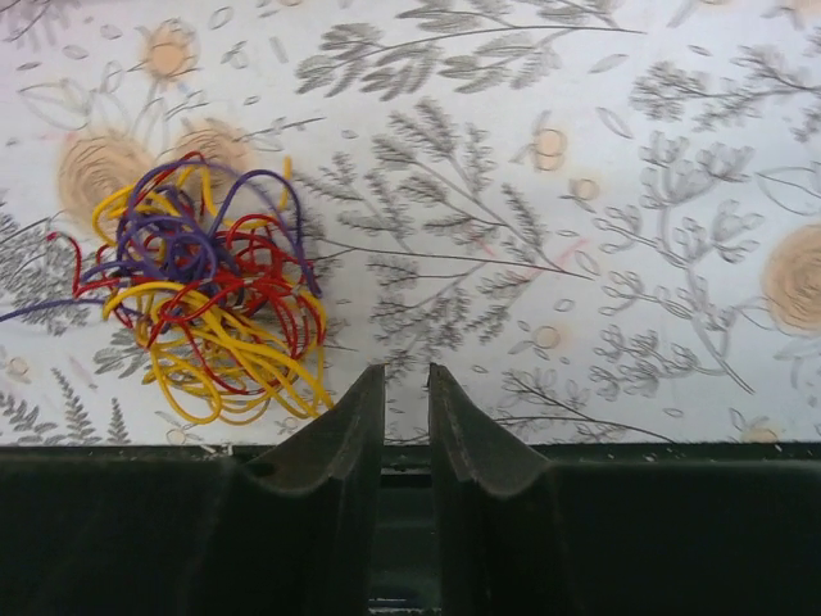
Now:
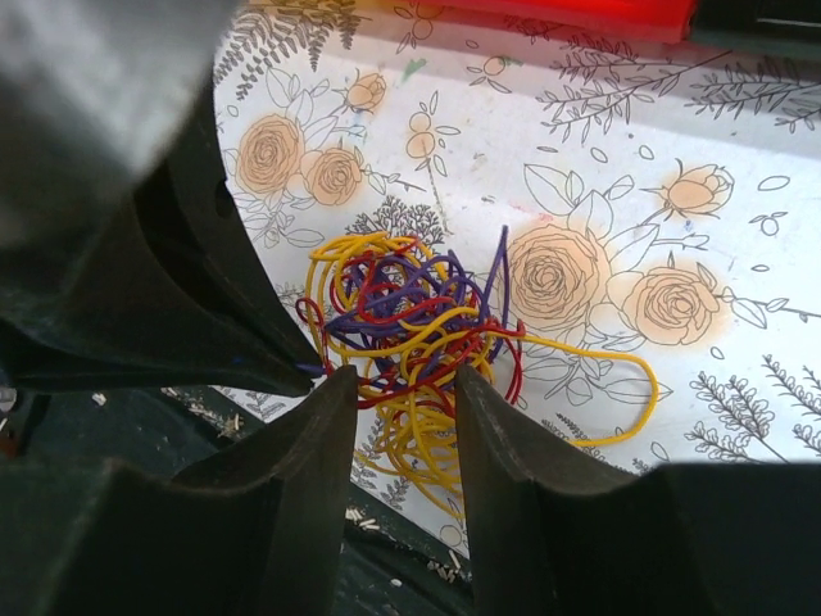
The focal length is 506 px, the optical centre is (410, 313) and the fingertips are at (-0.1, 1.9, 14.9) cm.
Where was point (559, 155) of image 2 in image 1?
[43, 68]
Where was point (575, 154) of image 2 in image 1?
[55, 60]
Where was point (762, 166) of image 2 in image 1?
[206, 4]
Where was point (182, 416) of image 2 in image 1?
out of view
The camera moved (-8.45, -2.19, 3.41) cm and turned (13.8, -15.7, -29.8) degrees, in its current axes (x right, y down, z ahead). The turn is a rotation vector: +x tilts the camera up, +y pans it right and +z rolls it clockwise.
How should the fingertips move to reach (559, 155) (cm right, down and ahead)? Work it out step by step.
Same point in image 1: (43, 68)
Lens distortion: small
Without the rotation = (43, 68) rotated by (-13.8, 15.7, 29.8) degrees = (346, 132)
Parallax in x = 346 - 559 = -213 px
Pixels from centre = 346 - 410 = -64 px
Depth = (focal length * move right - pixels from centre * move ahead) / parallax = (506 * (-8.45) - (-64) * 3.41) / (-213) = (-4275.7 - (-218.24)) / (-213) = -4057.46 / (-213) = 19.0 cm
Right of the camera = (x - centre x) * depth / focal length = (559 - 410) * 19.0 / 506 = 5.6 cm
Down from the camera = (y - centre y) * depth / focal length = (155 - 313) * 19.0 / 506 = -5.9 cm
Offset = (right, down, depth) - fingertips = (5.6, -5.9, 19.0) - (-0.1, 1.9, 14.9) = (5.7, -7.8, 4.1) cm
Would closing now pinch that exact spot? no
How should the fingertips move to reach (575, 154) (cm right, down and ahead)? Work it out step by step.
Same point in image 1: (55, 60)
Lens distortion: small
Without the rotation = (55, 60) rotated by (-13.8, 15.7, 29.8) degrees = (357, 131)
Parallax in x = 357 - 575 = -218 px
Pixels from centre = 357 - 410 = -53 px
Depth = (focal length * move right - pixels from centre * move ahead) / parallax = (506 * (-8.45) - (-53) * 3.41) / (-218) = (-4275.7 - (-180.73)) / (-218) = -4094.97 / (-218) = 18.8 cm
Right of the camera = (x - centre x) * depth / focal length = (575 - 410) * 18.8 / 506 = 6.1 cm
Down from the camera = (y - centre y) * depth / focal length = (154 - 313) * 18.8 / 506 = -5.9 cm
Offset = (right, down, depth) - fingertips = (6.1, -5.9, 18.8) - (-0.1, 1.9, 14.9) = (6.2, -7.8, 3.9) cm
Would closing now pinch that exact spot? no
